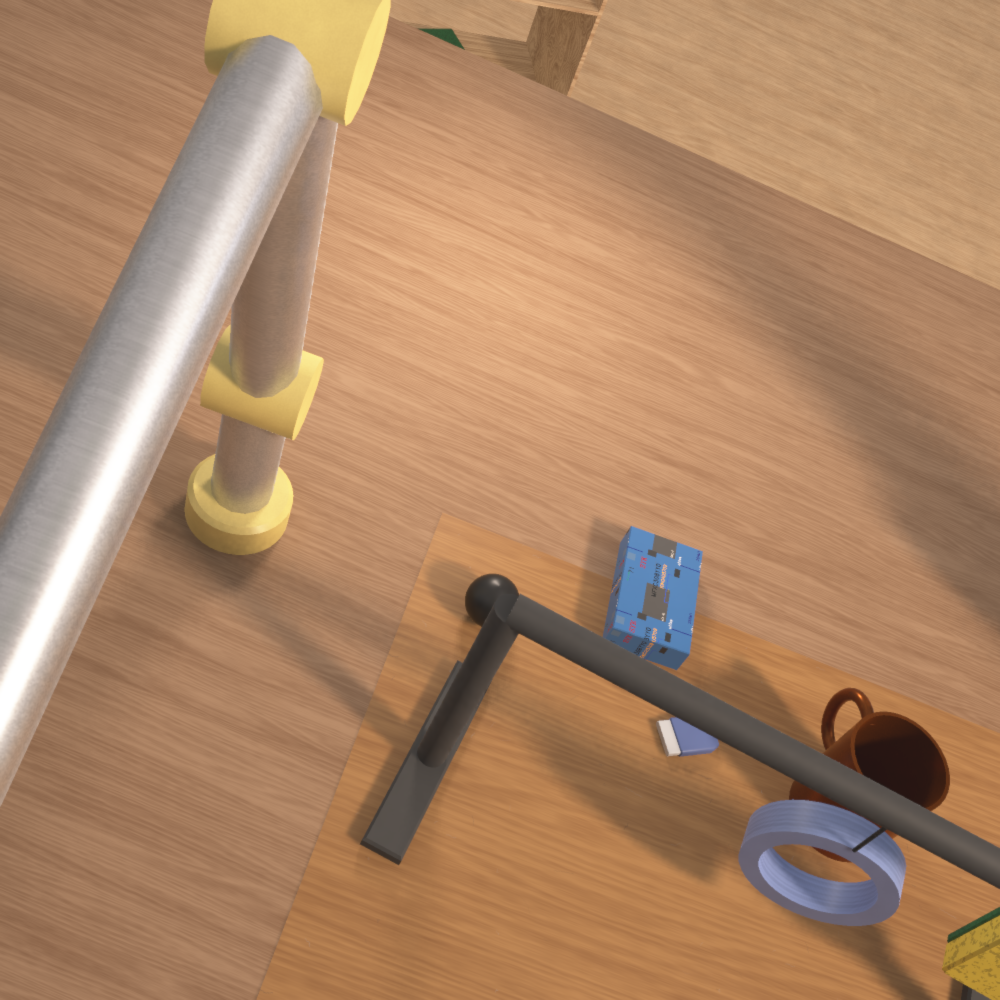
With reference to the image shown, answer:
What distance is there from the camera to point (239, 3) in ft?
1.71

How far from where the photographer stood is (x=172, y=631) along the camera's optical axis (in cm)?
88.4

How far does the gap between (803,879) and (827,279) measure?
2.434 ft

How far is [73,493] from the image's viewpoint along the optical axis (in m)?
0.47

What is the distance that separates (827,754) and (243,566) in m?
0.46

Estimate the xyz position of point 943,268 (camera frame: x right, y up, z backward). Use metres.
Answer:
(0.517, 0.270, -1.433)

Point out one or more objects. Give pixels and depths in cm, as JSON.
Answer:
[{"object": "box", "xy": [654, 598], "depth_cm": 98.9}]

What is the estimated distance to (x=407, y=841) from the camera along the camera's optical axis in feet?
2.71

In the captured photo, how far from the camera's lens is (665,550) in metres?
1.02

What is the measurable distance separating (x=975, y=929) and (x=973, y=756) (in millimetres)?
255

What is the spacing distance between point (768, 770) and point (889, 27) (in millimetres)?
2952

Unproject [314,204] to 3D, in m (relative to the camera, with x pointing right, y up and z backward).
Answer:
(-0.096, 0.153, -0.637)

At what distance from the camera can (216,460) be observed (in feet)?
2.93

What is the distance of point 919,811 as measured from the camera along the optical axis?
27.67 inches

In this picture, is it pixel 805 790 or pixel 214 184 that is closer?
pixel 214 184

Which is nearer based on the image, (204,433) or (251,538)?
(251,538)

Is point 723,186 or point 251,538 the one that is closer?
point 251,538

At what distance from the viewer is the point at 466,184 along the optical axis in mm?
1277
